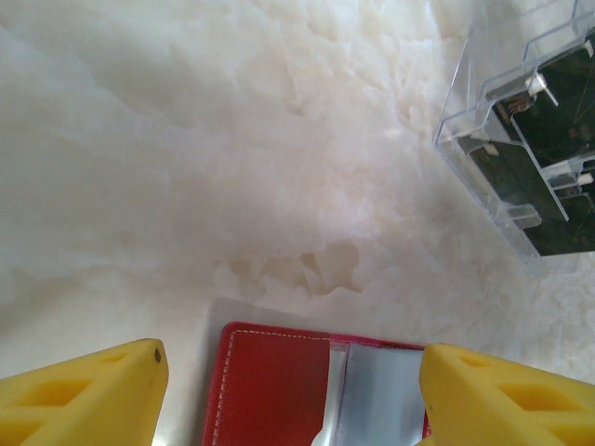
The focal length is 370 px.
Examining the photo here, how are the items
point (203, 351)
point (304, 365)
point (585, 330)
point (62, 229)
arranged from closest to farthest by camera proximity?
point (62, 229) → point (203, 351) → point (304, 365) → point (585, 330)

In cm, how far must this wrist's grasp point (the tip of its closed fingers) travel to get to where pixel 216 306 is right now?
5.7

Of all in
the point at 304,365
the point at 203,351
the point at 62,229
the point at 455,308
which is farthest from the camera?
the point at 455,308

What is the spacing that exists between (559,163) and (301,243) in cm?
21.9

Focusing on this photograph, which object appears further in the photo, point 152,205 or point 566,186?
point 566,186

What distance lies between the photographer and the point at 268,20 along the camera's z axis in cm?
16.0

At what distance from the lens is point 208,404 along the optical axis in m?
0.134

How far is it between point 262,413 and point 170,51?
0.145 metres

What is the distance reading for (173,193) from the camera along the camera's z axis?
13.3cm

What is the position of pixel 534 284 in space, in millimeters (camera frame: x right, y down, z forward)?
(228, 55, 341)

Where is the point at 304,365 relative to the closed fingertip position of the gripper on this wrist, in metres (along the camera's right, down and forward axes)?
(0.005, 0.028, 0.069)

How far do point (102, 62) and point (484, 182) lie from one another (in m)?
0.249

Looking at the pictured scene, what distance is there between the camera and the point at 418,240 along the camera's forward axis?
22.7 centimetres

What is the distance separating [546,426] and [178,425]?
11.7cm

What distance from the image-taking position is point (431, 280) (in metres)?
0.234

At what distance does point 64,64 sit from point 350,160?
12.9cm

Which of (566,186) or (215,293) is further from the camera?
(566,186)

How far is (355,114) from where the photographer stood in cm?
19.4

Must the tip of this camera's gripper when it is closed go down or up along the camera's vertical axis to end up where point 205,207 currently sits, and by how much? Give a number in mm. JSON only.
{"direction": "up", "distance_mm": 41}

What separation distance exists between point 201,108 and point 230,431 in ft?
0.406

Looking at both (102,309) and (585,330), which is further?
(585,330)

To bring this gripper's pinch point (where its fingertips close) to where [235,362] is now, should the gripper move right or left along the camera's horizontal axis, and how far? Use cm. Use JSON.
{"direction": "left", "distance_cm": 2.2}

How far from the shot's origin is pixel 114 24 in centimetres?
12.2

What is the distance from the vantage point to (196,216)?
5.43 inches

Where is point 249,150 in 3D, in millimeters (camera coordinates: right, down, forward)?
(-17, -31, 153)

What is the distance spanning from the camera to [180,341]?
13.3cm

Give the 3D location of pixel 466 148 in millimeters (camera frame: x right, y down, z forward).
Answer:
(115, -51, 239)
